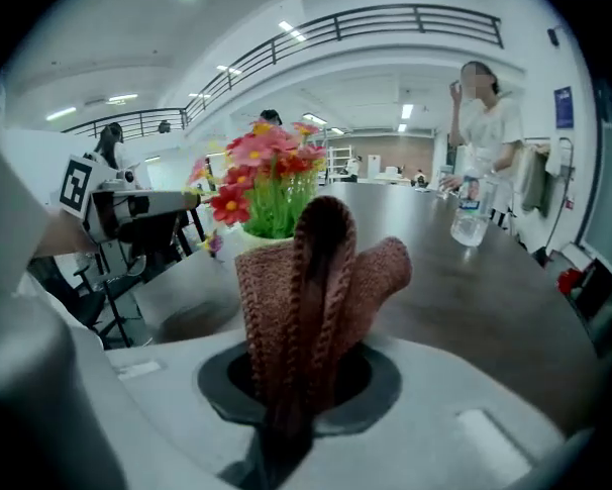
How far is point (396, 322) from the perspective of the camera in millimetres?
130

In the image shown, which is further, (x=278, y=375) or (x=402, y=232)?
(x=402, y=232)

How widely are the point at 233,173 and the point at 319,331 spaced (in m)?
0.123

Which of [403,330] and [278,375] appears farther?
[403,330]

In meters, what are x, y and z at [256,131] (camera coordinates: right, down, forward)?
(-0.039, -0.089, 0.101)

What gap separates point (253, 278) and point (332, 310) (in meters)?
0.040

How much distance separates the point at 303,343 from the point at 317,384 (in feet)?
0.085

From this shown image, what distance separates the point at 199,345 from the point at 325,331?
0.065 meters

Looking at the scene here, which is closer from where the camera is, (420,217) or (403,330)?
(403,330)

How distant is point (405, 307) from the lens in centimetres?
14.3

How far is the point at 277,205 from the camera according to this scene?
0.453 feet

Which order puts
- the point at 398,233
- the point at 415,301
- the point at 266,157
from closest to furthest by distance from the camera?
the point at 266,157
the point at 415,301
the point at 398,233

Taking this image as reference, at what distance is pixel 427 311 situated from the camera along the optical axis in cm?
13.2

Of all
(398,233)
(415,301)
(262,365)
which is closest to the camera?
(262,365)

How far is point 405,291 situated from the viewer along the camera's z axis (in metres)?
0.162

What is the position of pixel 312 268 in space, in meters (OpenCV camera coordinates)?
(0.003, 0.011, 0.072)

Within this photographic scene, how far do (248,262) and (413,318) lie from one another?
0.540 feet

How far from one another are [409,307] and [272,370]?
0.502ft

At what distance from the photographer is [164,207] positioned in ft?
0.425

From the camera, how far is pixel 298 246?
0.067 m

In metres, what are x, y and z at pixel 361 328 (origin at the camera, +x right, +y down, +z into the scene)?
(0.027, 0.041, 0.068)

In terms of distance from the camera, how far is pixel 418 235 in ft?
0.900

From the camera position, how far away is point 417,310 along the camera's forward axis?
0.448 feet
